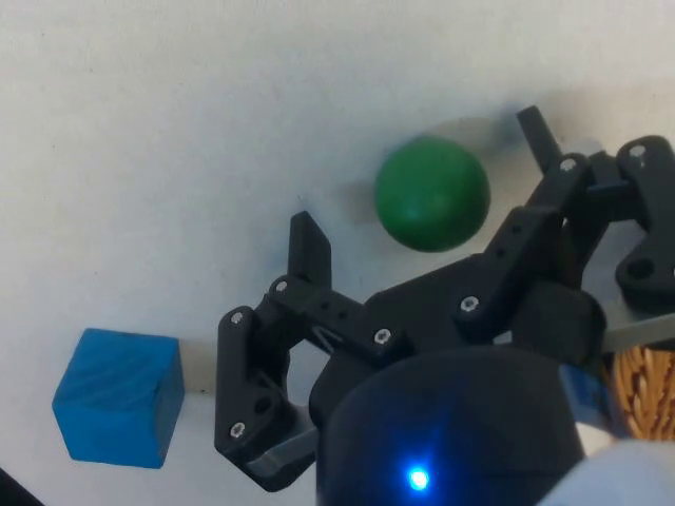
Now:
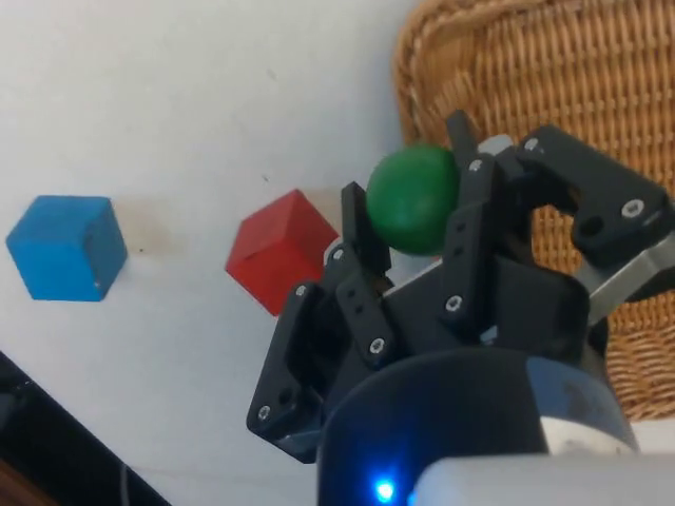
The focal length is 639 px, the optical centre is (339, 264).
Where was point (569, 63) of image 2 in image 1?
out of view
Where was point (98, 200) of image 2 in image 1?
[164, 343]
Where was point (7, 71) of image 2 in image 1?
[77, 199]
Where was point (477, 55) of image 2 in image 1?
out of view
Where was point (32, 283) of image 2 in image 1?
[75, 446]
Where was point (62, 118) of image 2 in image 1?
[139, 255]
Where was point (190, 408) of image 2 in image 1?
out of view
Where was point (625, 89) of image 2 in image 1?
out of view
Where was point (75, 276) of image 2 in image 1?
[134, 445]
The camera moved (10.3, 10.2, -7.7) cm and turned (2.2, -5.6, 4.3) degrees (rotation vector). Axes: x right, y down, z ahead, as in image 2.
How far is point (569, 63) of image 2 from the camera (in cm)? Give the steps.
Same point in image 1: out of view, so can't triangulate
Depth ≈ 32.2 cm
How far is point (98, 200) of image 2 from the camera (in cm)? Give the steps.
Same point in image 1: (164, 343)
Lens distortion: small
Corrected for the turn = (164, 343) rotated by (-2.2, 5.6, -4.3) degrees = (236, 377)
Shift in y = 377 − 200 = 177 px
Pixels from centre = 377 − 264 = 113 px
Depth = (focal length × move down − pixels from centre × move ahead) / shift = (639 × 10.2 − 113 × (-7.7)) / 177 = (6517.8 − (-870.1)) / 177 = 7387.9 / 177 = 41.7 cm
